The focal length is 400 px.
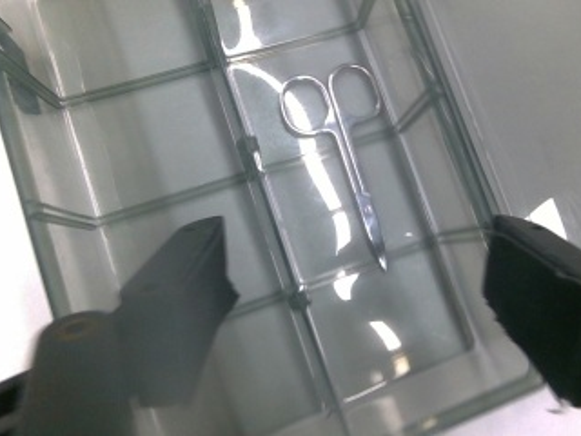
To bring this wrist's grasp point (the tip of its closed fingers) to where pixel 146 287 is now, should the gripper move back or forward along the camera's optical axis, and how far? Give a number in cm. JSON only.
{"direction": "back", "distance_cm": 4.0}

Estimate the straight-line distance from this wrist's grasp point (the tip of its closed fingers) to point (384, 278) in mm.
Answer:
51

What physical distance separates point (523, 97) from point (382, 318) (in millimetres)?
113

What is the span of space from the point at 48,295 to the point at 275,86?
11.6 centimetres

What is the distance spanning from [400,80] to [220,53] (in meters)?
0.074

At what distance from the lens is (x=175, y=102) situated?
0.160 metres

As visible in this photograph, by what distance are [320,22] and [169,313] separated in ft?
0.461

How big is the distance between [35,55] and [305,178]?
0.379 feet

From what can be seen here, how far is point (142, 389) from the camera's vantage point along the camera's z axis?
7.2cm

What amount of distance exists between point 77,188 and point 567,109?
0.205m

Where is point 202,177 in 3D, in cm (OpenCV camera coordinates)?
(-3.4, -1.6, 15.7)

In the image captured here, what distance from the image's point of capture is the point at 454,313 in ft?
0.505

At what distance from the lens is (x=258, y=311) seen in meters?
0.153

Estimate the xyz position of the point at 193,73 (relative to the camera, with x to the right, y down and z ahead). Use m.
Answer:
(-0.039, -0.058, 0.161)

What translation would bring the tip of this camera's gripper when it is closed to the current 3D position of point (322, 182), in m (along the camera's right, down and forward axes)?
(-0.005, -0.021, 0.047)

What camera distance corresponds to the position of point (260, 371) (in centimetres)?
15.1

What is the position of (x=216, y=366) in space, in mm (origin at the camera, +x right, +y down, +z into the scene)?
(-27, 56, 151)

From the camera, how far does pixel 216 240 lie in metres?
0.091

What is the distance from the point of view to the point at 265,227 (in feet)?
0.511

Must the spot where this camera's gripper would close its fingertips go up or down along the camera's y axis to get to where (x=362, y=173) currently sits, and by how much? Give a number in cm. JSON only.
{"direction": "up", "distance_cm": 2.4}

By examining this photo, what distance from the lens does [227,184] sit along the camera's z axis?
0.157m

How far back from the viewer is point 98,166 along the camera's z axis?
157 mm
